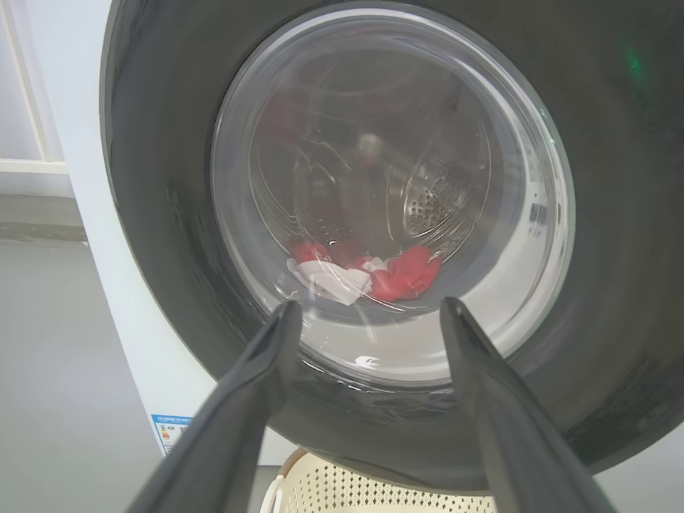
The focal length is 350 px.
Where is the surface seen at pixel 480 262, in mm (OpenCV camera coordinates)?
(154, 7, 377)

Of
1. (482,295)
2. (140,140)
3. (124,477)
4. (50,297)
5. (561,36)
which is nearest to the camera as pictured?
(561,36)

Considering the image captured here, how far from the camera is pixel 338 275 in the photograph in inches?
16.90

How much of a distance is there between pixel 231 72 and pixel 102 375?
2.295ft

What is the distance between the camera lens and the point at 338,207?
397mm

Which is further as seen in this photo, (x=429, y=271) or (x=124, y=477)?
(x=124, y=477)

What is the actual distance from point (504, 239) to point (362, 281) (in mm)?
172

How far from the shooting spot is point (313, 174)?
377 mm

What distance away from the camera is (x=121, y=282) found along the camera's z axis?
397mm

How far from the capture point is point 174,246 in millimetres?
346

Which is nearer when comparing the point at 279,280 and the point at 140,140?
the point at 140,140

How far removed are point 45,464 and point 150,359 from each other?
32.6 cm

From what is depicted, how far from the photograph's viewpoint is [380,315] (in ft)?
1.387

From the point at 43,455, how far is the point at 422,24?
0.805 metres

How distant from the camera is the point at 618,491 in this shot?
50.9 cm

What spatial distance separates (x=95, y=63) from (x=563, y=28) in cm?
36.5

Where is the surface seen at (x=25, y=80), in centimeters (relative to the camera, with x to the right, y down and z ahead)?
(-82.3, -45.9, 93.4)

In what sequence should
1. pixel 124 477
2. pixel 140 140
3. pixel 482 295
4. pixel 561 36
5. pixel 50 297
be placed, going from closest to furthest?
pixel 561 36 → pixel 140 140 → pixel 482 295 → pixel 124 477 → pixel 50 297

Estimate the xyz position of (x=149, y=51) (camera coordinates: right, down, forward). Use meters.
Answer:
(-0.141, -0.150, 0.261)

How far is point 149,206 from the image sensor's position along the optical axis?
321 mm

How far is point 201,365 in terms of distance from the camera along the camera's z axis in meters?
0.444

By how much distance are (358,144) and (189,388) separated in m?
0.373
